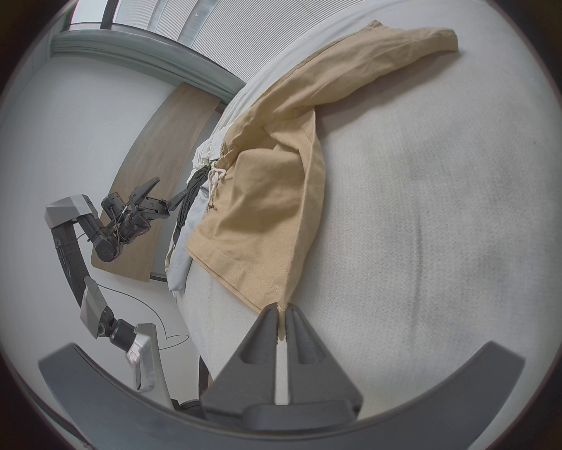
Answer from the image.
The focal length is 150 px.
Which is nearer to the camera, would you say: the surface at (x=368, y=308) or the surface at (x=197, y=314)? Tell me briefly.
Going with the surface at (x=368, y=308).
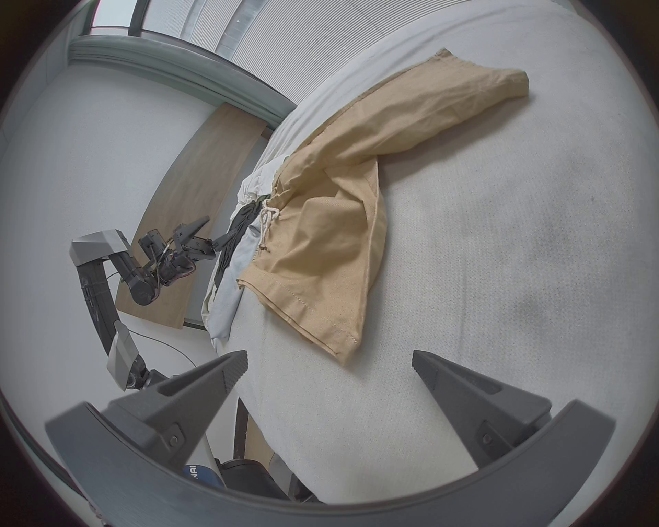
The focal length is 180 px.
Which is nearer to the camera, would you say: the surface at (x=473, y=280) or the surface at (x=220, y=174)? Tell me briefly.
Going with the surface at (x=473, y=280).
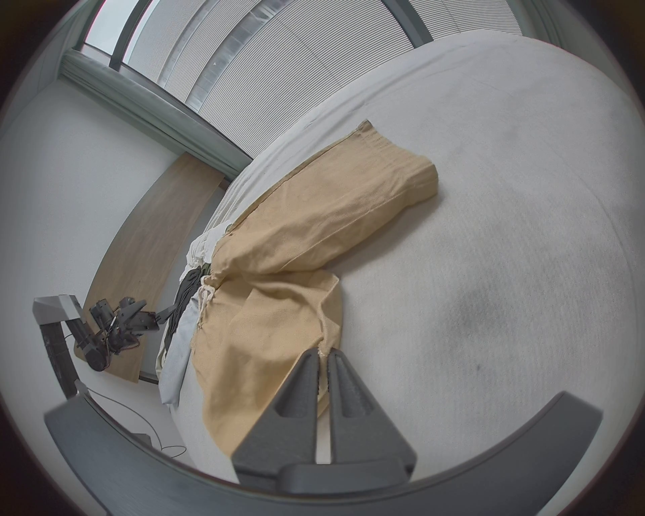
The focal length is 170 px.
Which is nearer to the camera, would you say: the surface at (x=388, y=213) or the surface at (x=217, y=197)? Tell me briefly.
Going with the surface at (x=388, y=213).
